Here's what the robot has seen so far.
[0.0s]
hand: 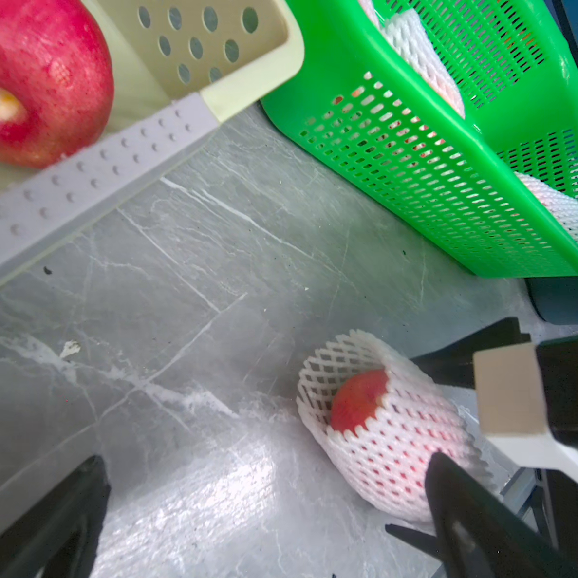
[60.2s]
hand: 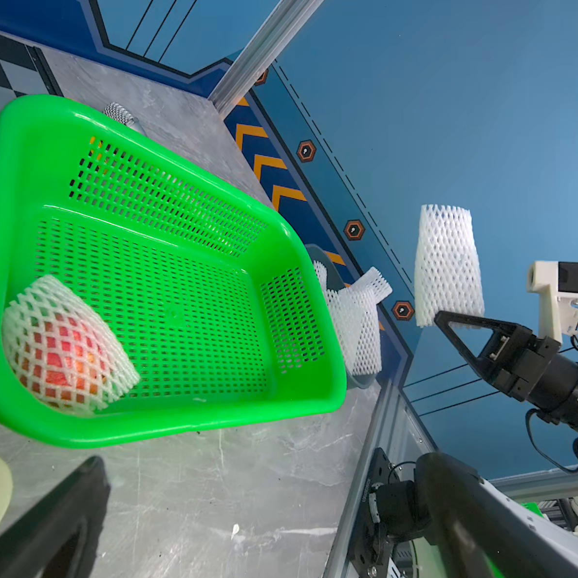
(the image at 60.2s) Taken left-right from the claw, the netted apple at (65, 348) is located 0.134 metres to the left.
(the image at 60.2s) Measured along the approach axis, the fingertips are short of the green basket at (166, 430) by 0.086 metres.
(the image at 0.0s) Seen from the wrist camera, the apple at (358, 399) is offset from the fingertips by 0.043 metres to the right.
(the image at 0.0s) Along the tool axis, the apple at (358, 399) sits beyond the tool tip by 0.055 metres.
